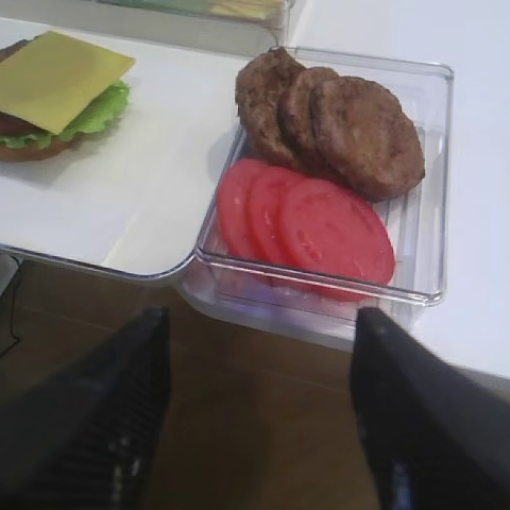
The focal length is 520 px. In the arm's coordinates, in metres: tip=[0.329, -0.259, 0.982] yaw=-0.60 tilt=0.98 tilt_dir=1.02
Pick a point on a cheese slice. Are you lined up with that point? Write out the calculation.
Cheese slice: pixel (50, 80)
Where the gripper would land if lowered straight down: (282, 478)
Offset right in the image ≈ -0.156 m
Offset up in the image ≈ 0.248 m
Image right, in the arm's axes = (cos(yaw), sin(yaw)) = (cos(-0.60), sin(-0.60)) = (0.825, -0.565)
Image up, in the arm's axes = (-sin(yaw), cos(yaw)) = (0.565, 0.825)
Move = offset right × image right + offset up × image up = -0.156 × (0.825, -0.565) + 0.248 × (0.565, 0.825) = (0.011, 0.293) m
Target = tip + move = (0.329, -0.259) + (0.011, 0.293) = (0.340, 0.034) m
Distance to move = √(0.011² + 0.293²) = 0.293 m
Lined up (within 0.02 m)? 0.293 ≥ 0.02, so no
